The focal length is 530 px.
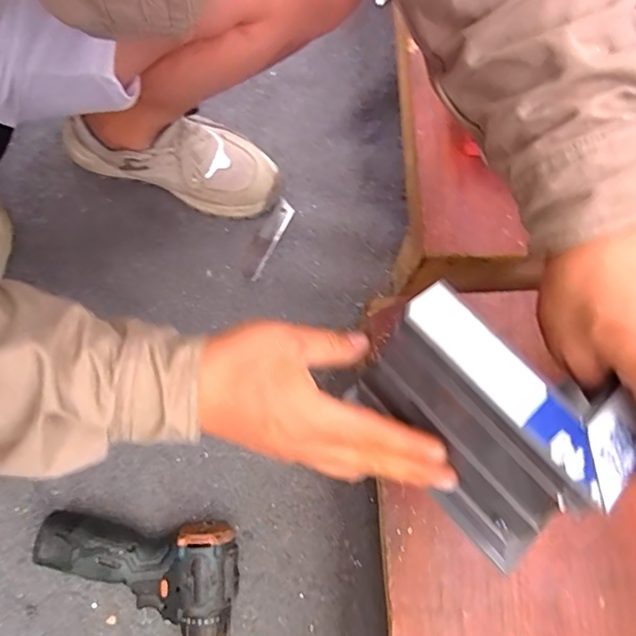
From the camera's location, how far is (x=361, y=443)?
0.972 ft

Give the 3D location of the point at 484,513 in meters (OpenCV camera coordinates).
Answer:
(0.101, 0.118, 0.319)

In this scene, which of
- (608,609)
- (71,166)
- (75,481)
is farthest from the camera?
(71,166)

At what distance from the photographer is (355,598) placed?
550mm

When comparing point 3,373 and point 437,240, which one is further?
point 437,240

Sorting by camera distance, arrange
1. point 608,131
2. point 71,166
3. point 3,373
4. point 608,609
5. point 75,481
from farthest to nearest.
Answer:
point 71,166, point 75,481, point 608,609, point 3,373, point 608,131

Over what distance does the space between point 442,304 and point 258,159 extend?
42.3 cm

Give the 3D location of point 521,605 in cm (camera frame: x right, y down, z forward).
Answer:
(15.5, 21.9, 40.3)

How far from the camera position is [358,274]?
63.6cm

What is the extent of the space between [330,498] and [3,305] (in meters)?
0.389

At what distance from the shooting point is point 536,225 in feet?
0.907

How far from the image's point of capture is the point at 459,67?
0.291 meters

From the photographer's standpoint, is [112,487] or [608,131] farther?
[112,487]

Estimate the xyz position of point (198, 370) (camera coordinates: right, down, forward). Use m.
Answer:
(-0.068, 0.030, 0.303)

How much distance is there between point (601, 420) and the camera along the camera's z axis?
0.259 meters

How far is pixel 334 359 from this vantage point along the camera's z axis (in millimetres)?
324

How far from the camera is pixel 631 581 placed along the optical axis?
0.409m

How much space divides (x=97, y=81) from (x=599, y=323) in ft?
1.259

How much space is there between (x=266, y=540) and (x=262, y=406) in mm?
330

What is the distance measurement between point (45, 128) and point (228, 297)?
325mm

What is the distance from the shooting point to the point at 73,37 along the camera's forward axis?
0.365 metres

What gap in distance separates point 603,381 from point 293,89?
0.578m

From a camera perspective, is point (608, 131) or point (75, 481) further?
point (75, 481)
